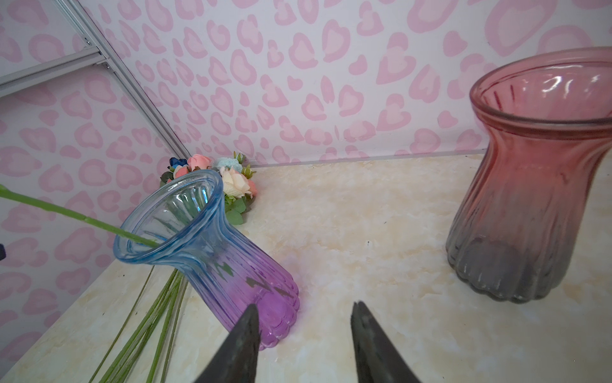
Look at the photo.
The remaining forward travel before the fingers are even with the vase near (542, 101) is 0.121 m.
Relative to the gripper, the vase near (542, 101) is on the right.
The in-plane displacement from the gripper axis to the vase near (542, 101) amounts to 0.195 m right and 0.071 m up.
